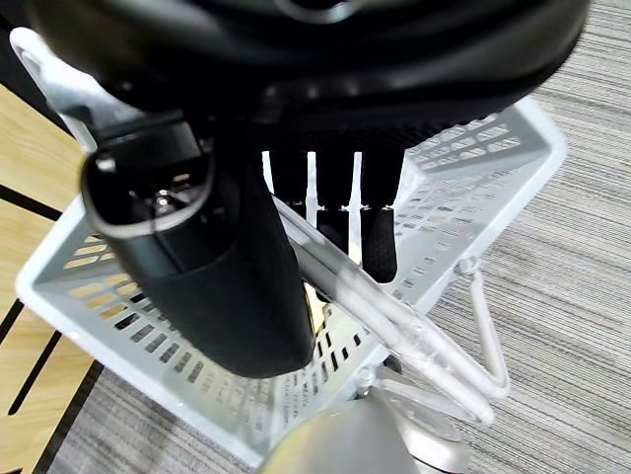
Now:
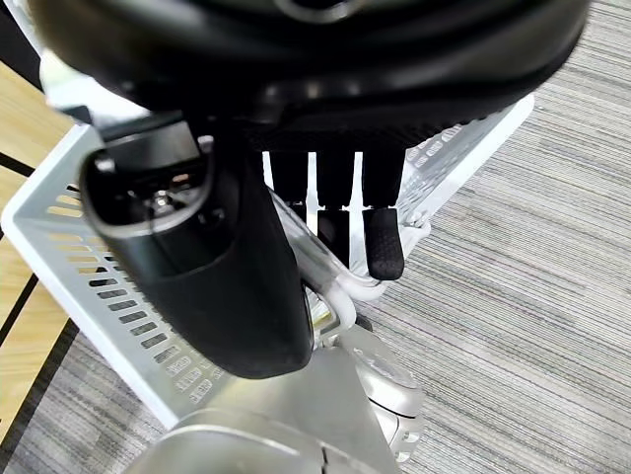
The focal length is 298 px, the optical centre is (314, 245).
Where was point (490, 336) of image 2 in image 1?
[527, 377]
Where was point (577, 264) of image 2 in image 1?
[612, 299]
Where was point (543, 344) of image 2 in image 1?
[583, 385]
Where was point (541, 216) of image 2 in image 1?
[571, 250]
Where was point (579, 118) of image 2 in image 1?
[601, 151]
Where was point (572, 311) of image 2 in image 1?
[611, 349]
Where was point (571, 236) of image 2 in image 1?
[603, 270]
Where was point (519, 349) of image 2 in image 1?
[557, 390]
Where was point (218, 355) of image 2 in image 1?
on the gripper
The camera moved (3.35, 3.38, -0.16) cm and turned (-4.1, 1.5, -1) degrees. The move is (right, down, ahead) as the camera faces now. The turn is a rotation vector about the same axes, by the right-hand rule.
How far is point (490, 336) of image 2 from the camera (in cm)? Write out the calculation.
In image 1: (527, 377)
Lens distortion: small
Without the rotation = (527, 377) rotated by (4.1, -1.5, 1) degrees = (508, 354)
Shift in x = 508 − 490 = 18 px
Pixels from centre = 508 − 314 = 194 px
Depth = (focal length × move right − pixels from centre × move ahead) ÷ shift = (298 × 3.35 − 194 × (-0.16)) ÷ 18 = (998.3 − (-31.04)) ÷ 18 = 1029.34 ÷ 18 = 57.2 cm
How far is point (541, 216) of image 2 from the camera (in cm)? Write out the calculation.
In image 1: (571, 250)
Lens distortion: small
Without the rotation = (571, 250) rotated by (4.1, -1.5, 1) degrees = (558, 233)
Shift in x = 558 − 541 = 17 px
Pixels from centre = 558 − 314 = 244 px
Depth = (focal length × move right − pixels from centre × move ahead) ÷ shift = (298 × 3.35 − 244 × (-0.16)) ÷ 17 = (998.3 − (-39.04)) ÷ 17 = 1037.34 ÷ 17 = 61.0 cm
